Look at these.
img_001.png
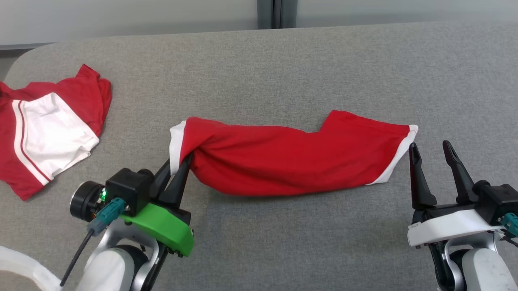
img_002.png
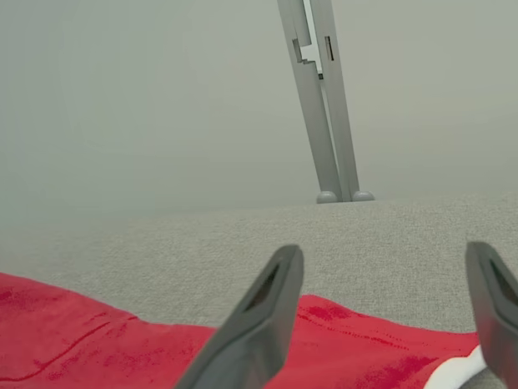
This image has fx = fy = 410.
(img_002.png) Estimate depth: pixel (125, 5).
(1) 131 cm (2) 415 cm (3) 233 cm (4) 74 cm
4
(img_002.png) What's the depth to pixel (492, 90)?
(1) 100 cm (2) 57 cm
2
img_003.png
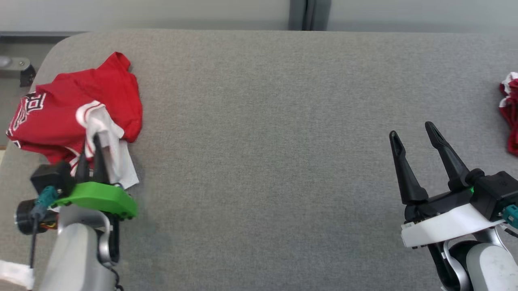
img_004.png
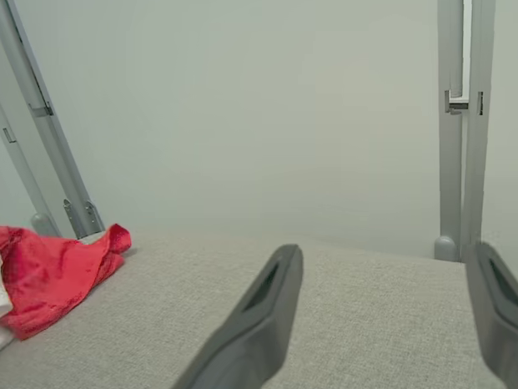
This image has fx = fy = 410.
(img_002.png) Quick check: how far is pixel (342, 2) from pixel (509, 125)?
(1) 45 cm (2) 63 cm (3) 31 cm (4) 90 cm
3
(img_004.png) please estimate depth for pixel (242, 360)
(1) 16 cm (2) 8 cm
2
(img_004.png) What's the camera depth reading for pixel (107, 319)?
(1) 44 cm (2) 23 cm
1
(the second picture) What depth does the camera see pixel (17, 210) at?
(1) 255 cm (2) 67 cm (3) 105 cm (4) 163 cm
3
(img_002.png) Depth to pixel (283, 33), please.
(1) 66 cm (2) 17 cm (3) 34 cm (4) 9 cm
1
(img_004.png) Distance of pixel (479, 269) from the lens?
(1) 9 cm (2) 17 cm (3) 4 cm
1
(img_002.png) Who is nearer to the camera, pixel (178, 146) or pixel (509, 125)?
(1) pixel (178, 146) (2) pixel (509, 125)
2
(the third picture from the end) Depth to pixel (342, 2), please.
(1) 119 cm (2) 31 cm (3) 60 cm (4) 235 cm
3
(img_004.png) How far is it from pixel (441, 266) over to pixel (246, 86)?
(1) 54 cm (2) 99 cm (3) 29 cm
1
